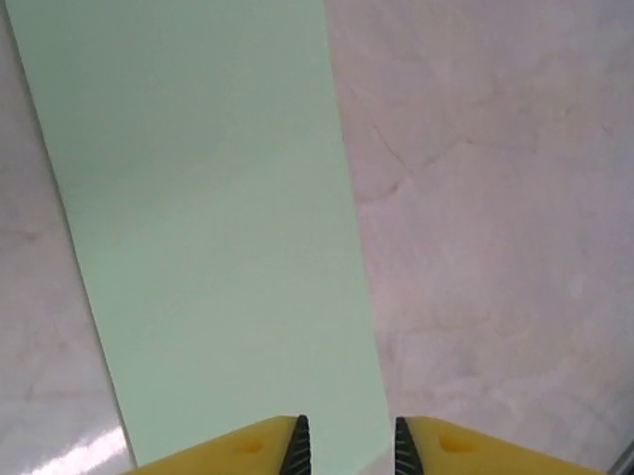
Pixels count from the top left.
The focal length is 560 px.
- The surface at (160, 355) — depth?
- 16 cm
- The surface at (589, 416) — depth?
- 34 cm
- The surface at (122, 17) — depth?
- 15 cm
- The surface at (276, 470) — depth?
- 7 cm
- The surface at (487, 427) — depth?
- 27 cm
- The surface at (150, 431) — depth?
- 16 cm
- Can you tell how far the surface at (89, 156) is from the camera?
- 14 cm
